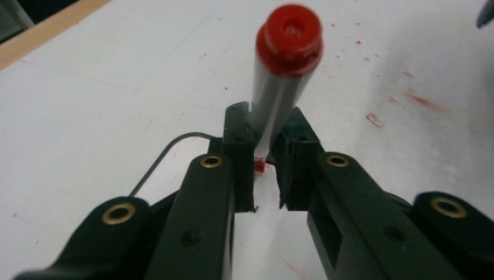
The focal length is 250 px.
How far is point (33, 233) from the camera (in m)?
0.146
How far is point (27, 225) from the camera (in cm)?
14.9
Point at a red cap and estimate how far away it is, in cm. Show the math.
Location: (289, 43)
Endpoints: (256, 40), (322, 40)
Span in pixels = 322 − 256 = 66 px
Physical span ≈ 1.4 cm
Distance from the camera = focal length × physical span ÷ span in pixels = 250 × 1.4 ÷ 66 = 5.3 cm
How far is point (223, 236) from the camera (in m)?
0.051
